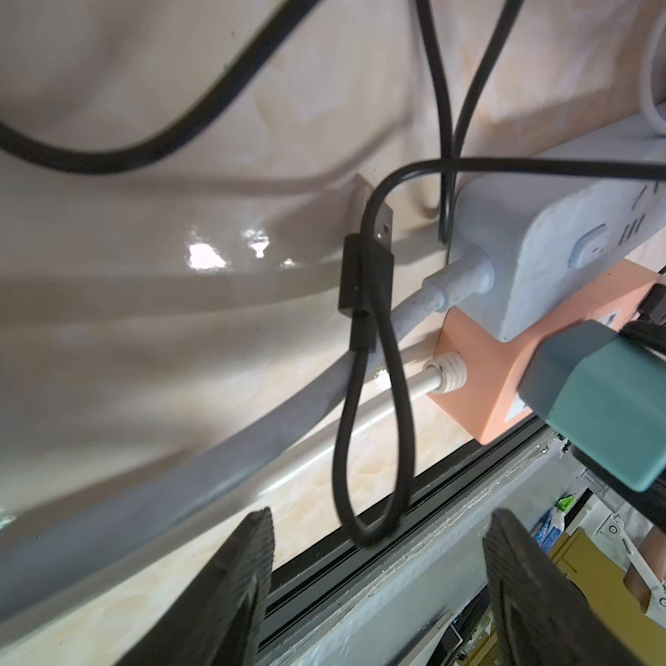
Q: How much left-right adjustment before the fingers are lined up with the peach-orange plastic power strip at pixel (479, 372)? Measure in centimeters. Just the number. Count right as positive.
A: 3.8
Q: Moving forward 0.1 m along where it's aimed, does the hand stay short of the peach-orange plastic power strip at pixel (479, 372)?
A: nope
